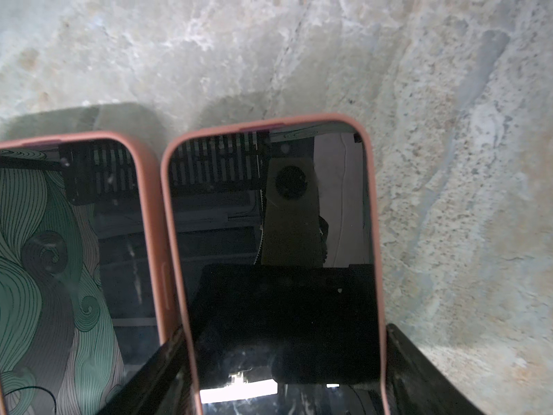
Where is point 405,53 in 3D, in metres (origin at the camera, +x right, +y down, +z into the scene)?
(0.049, -0.055, 0.085)

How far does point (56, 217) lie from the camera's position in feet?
0.29

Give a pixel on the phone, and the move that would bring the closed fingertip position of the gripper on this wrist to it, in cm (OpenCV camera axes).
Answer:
(269, 222), offset (-0.6, -4.4, -1.3)

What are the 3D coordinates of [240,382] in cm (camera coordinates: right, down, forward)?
(-1.2, 5.5, 8.0)

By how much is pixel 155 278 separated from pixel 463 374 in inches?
5.07

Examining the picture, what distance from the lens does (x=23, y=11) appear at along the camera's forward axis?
0.10m

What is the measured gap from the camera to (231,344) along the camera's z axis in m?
0.08

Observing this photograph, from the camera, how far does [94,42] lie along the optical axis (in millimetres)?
95

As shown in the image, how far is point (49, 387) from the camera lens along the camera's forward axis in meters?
0.10

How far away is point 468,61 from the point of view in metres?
0.08

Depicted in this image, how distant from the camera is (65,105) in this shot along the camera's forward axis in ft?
0.32

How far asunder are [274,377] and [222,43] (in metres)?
0.12

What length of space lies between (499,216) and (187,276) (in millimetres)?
120

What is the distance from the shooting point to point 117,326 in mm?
92

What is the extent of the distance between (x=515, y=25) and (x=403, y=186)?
0.07m
